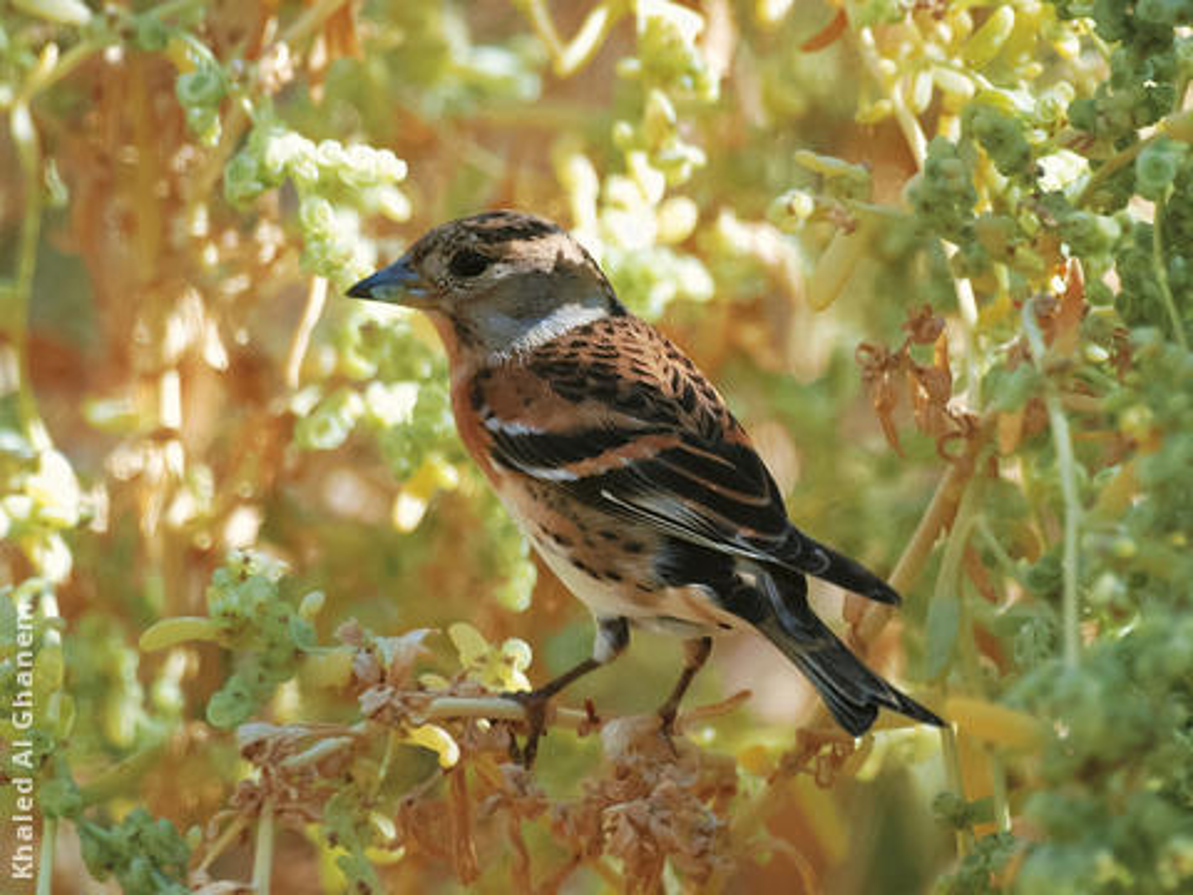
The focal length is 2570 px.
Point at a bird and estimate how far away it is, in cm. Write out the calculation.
Position in the image: (622, 466)
Edges: (428, 232), (856, 734)
Span in pixels = √((856 - 428)² + (734 - 232)²) = 660 px
True span ≈ 12.5 cm
Depth = focal length · true span / span in pixels = 2570 · 12.5 / 660 = 48.7 cm
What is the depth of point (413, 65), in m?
0.564
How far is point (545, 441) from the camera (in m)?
0.491
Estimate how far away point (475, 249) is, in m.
0.513
